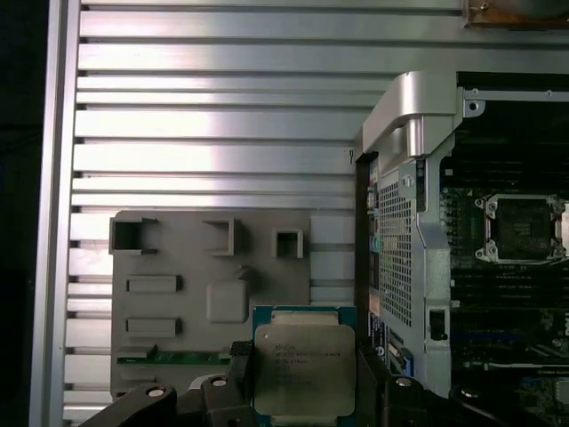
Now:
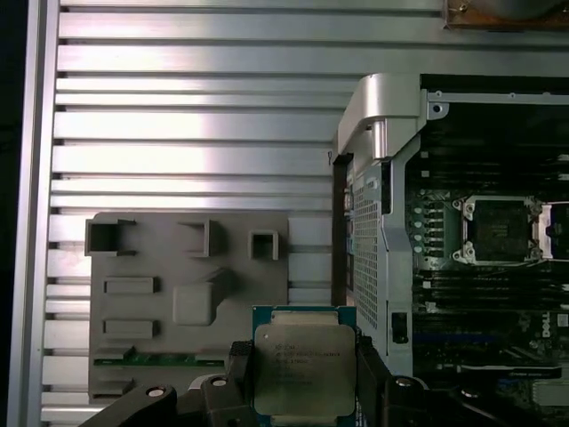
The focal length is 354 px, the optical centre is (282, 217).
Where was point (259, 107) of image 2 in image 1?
[280, 105]
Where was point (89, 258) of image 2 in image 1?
[111, 257]
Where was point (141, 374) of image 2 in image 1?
[164, 373]
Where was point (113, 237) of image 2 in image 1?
[135, 236]
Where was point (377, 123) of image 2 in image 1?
[413, 120]
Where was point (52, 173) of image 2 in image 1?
[73, 171]
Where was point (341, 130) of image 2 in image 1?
[367, 128]
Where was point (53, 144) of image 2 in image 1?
[74, 142]
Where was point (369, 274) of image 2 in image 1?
[399, 272]
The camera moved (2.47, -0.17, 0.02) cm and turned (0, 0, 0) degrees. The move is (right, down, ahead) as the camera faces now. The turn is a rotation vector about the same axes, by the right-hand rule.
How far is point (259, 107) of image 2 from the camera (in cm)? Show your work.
Match in image 1: (280, 105)
Lens distortion: small
With the camera's turn undone = (280, 105) rotated by (0, 0, 0) degrees = (280, 105)
Parallax in x = 280 − 259 = 21 px
Pixels from centre = 280 − 282 = -2 px
Depth = (focal length × move right − pixels from centre × move ahead) ÷ parallax = (354 × 2.47 − (-2) × 0.02) ÷ 21 = (874.38 − (-0.04)) ÷ 21 = 874.42 ÷ 21 = 41.6 cm
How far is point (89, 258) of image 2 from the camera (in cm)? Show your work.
Match in image 1: (111, 257)
Lens distortion: small
With the camera's turn undone = (111, 257) rotated by (0, 0, 0) degrees = (111, 257)
Parallax in x = 111 − 89 = 22 px
Pixels from centre = 111 − 282 = -171 px
Depth = (focal length × move right − pixels from centre × move ahead) ÷ parallax = (354 × 2.47 − (-171) × 0.02) ÷ 22 = (874.38 − (-3.42)) ÷ 22 = 877.8 ÷ 22 = 39.9 cm
